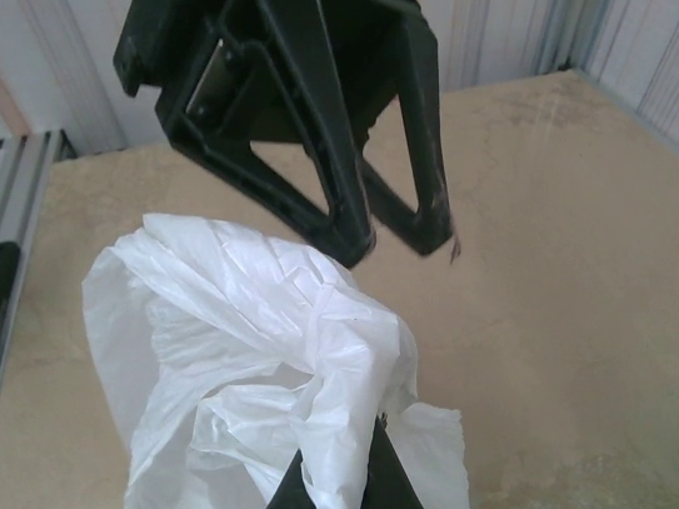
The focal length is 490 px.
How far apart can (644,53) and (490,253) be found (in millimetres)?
383

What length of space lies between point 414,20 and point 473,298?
0.984 feet

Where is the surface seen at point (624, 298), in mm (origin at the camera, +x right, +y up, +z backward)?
(249, -38, -426)

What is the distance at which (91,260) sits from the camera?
487 mm

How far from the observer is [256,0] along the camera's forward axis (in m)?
0.130

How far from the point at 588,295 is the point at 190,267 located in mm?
385

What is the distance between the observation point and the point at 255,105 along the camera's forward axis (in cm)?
15.8

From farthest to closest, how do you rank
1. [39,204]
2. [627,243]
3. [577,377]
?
1. [39,204]
2. [627,243]
3. [577,377]

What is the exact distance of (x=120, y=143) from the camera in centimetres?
69.1

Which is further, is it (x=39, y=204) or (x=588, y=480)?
(x=39, y=204)

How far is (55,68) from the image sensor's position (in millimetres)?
604

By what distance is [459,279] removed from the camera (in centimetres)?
44.8

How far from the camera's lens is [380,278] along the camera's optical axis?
45.4 cm

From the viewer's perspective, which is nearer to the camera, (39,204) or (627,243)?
(627,243)

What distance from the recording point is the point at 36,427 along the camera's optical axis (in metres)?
0.370

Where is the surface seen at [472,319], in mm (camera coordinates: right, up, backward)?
(113, -56, -418)

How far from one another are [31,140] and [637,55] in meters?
0.795
